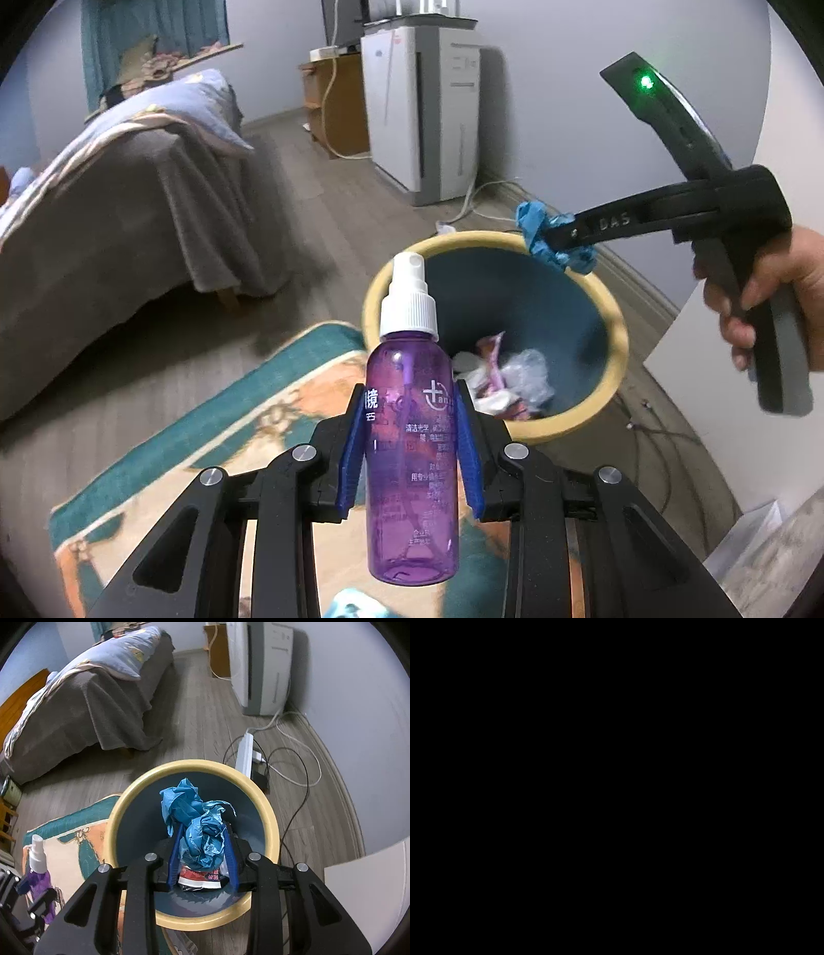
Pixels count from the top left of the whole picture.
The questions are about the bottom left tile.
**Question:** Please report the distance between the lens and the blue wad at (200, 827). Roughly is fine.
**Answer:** about 11 cm

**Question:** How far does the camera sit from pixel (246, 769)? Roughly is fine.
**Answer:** about 48 cm

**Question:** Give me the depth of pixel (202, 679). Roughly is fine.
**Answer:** about 109 cm

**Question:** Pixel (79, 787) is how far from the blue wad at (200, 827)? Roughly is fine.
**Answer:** about 83 cm

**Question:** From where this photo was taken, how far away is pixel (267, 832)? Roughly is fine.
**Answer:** about 19 cm

